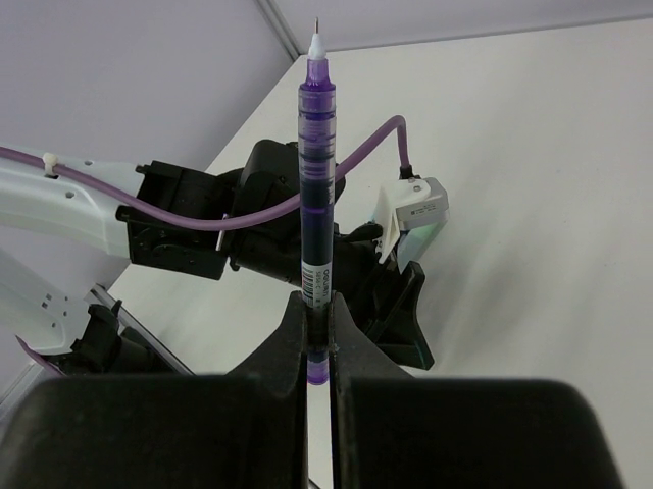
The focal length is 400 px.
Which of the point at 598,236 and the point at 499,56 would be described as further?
the point at 499,56

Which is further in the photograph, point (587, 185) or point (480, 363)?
point (587, 185)

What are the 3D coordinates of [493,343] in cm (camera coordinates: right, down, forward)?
(16.4, 9.6, 38.6)

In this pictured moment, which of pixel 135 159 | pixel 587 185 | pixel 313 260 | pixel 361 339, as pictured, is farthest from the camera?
pixel 135 159

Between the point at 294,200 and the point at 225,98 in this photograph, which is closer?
the point at 294,200

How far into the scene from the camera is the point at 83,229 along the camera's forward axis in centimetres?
29.6

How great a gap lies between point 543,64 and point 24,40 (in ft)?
2.658

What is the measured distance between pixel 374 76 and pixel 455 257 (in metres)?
0.454

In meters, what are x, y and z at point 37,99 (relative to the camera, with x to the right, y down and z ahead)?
(-0.492, -0.251, 0.675)

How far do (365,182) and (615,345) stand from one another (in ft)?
1.219

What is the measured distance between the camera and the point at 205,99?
888 millimetres

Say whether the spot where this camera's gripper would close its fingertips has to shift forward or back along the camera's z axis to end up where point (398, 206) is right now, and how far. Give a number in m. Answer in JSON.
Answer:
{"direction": "forward", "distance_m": 0.155}

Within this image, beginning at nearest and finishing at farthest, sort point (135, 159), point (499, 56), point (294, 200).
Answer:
1. point (294, 200)
2. point (499, 56)
3. point (135, 159)

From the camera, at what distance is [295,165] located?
27.7 centimetres

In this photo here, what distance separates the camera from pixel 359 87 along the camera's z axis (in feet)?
2.507

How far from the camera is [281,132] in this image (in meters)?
0.805

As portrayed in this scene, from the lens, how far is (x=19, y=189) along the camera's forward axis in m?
0.273

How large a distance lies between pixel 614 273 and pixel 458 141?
271mm

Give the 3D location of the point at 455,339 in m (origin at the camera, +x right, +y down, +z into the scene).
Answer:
(0.134, 0.096, 0.407)

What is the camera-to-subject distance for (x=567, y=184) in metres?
0.442

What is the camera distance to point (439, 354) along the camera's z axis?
0.406 metres

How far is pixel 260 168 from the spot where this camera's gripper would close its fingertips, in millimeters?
145

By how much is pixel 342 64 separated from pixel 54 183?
0.701 m

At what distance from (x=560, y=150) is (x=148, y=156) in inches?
29.44

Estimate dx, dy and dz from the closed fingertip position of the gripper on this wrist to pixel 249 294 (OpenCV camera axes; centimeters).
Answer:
(-10.9, 5.2, 43.9)

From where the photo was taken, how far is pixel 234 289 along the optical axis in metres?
0.610

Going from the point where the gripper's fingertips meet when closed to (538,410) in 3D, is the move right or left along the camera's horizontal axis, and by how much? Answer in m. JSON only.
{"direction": "right", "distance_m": 0.020}
